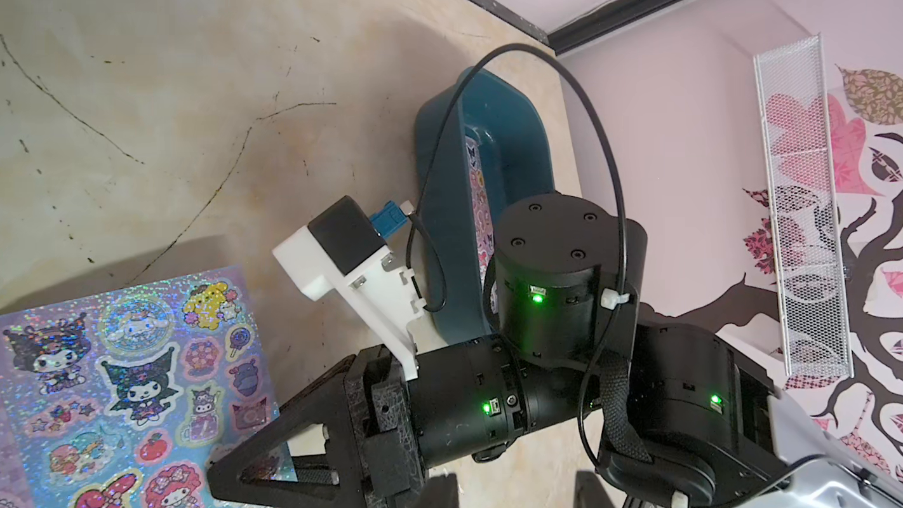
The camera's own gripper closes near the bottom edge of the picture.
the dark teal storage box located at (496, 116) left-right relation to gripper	Left.
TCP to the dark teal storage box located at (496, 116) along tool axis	15.9 inches.
